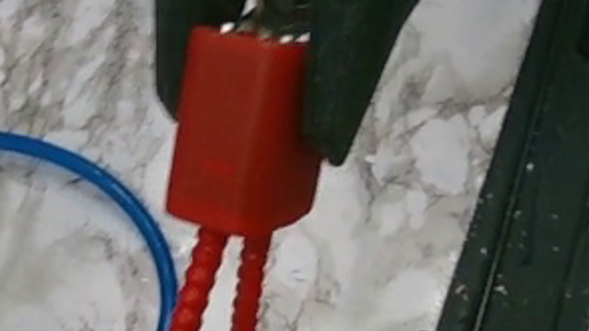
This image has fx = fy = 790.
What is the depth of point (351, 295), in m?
0.480
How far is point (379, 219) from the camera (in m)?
0.497
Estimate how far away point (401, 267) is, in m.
0.487
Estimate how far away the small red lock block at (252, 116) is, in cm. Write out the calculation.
Real span ≈ 2.9 cm
Opposite edges: (234, 233), (264, 39)
Apparent span = √((264 - 234)² + (233 - 39)²) = 196 px
Depth = focal length × real span / apparent span = 790 × 2.9 / 196 = 11.7 cm
